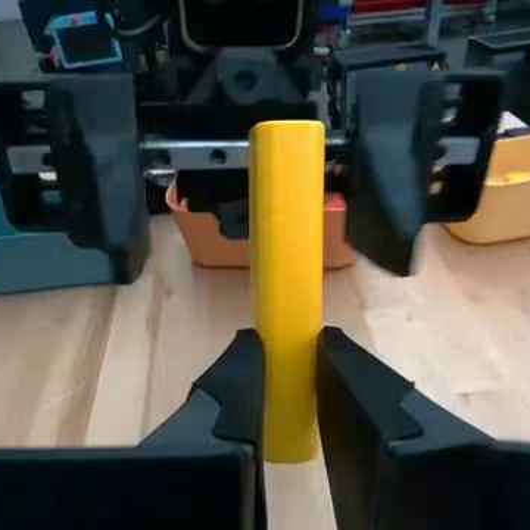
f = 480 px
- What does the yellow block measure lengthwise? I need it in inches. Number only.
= 2.9
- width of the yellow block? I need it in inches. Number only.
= 0.6
